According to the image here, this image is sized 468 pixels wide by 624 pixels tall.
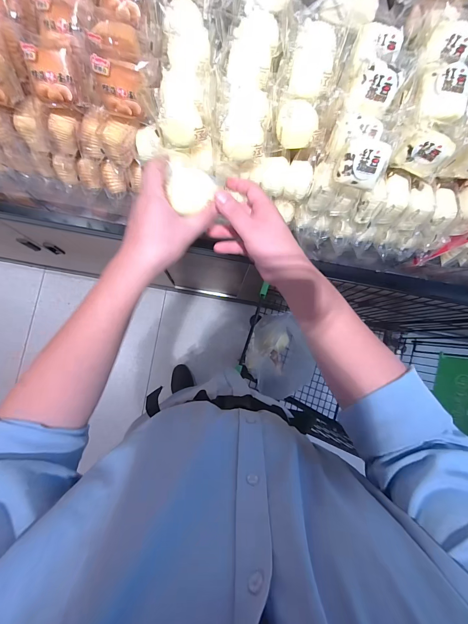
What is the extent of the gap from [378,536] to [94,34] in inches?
25.25

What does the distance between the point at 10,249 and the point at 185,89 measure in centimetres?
152.2

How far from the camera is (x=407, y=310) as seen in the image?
33.95 inches

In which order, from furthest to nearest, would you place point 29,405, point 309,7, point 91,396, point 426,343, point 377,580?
1. point 426,343
2. point 309,7
3. point 91,396
4. point 29,405
5. point 377,580

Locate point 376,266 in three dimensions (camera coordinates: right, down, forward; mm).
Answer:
(373, -119, 761)

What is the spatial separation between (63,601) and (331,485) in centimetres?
22.6

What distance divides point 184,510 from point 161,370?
1.24 metres

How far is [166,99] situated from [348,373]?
1.482 feet

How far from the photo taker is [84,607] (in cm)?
16.8

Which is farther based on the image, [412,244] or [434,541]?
[412,244]

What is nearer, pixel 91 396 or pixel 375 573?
pixel 375 573

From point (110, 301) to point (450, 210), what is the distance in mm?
550

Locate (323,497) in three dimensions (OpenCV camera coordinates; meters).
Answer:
(0.081, 0.167, 0.260)

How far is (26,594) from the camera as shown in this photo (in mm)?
177

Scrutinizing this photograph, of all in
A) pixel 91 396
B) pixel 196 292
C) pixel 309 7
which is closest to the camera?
pixel 91 396

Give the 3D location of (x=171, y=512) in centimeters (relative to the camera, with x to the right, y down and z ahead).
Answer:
(-5.1, 16.2, 23.4)

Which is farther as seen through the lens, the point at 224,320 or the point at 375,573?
the point at 224,320

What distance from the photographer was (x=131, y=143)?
0.46 m

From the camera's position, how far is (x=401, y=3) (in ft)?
1.30

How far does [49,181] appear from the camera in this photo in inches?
22.40

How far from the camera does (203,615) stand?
17.5 cm

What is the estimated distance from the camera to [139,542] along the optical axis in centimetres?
20.8

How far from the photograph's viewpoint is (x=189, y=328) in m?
1.46
